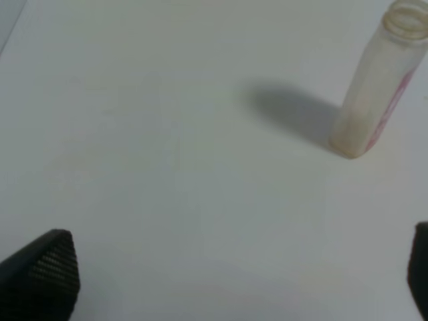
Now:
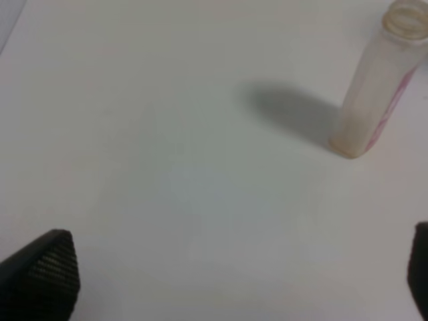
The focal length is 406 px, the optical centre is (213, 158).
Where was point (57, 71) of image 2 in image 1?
[57, 70]
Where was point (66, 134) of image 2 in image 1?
[66, 134]
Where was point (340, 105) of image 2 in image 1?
[340, 105]
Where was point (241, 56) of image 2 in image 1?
[241, 56]
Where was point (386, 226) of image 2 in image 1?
[386, 226]
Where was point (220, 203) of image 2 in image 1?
[220, 203]
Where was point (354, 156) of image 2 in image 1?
[354, 156]
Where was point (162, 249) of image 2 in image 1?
[162, 249]
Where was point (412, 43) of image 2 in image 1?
[413, 42]
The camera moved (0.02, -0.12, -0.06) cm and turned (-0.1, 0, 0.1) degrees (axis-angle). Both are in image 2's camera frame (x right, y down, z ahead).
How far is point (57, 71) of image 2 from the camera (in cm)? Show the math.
In image 1: (57, 70)
Lens distortion: small
With the camera's turn undone = (57, 70) rotated by (0.1, 0, -0.1) degrees = (57, 70)
Parallax in y = 70 - 71 = -1 px, too small to triangulate
Estimated depth ≈ 50.3 cm
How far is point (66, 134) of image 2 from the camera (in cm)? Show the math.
In image 1: (66, 134)
Lens distortion: small
With the camera's turn undone = (66, 134) rotated by (0.1, 0, -0.1) degrees = (66, 134)
Parallax in x = 66 - 66 = 0 px, too small to triangulate
Estimated depth ≈ 44.3 cm
